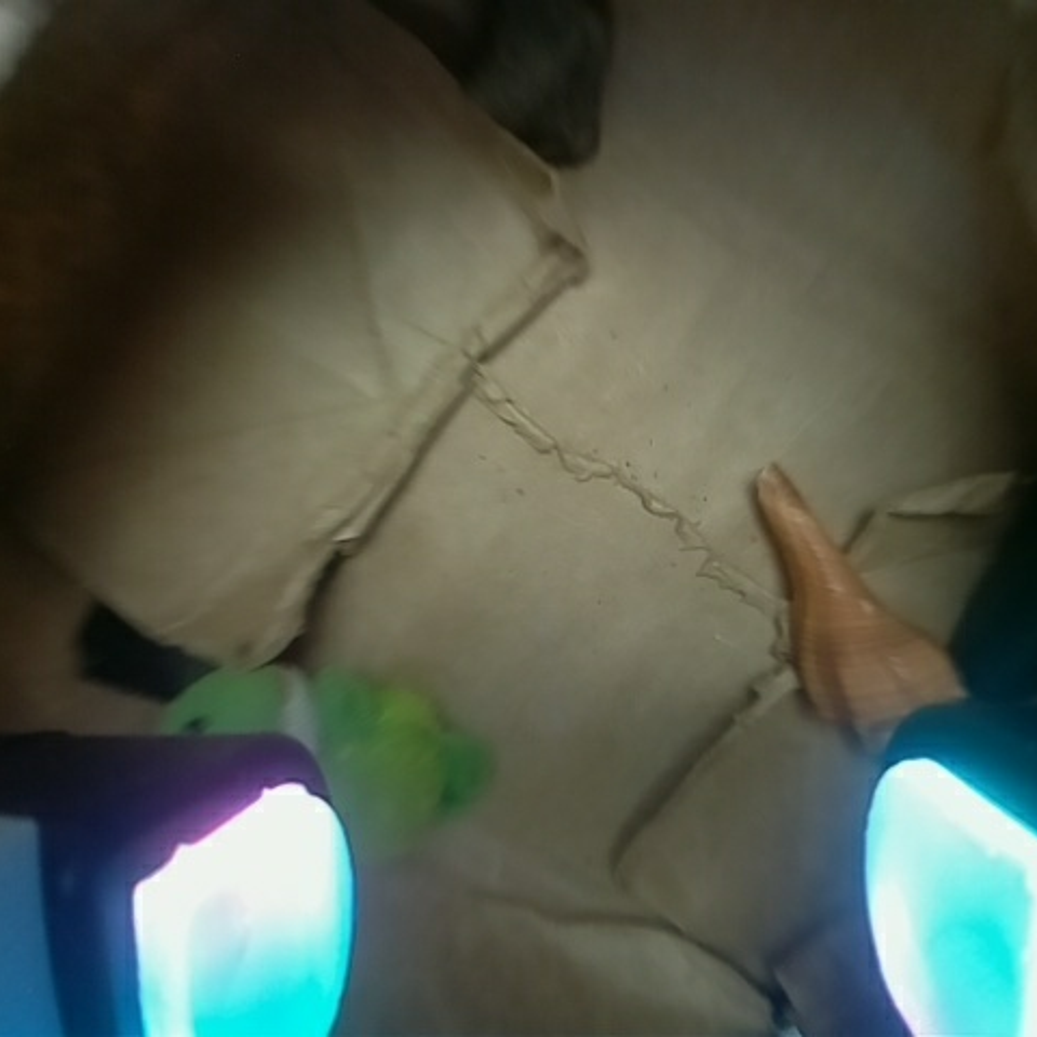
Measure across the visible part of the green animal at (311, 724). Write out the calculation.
Real size ≈ 6.3 cm
Endpoints: (228, 670), (453, 815)
Apparent size = √((453 - 228)² + (815 - 670)²) = 268 px
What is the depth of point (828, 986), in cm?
17.2
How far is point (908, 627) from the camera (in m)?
0.162
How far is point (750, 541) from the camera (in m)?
0.180
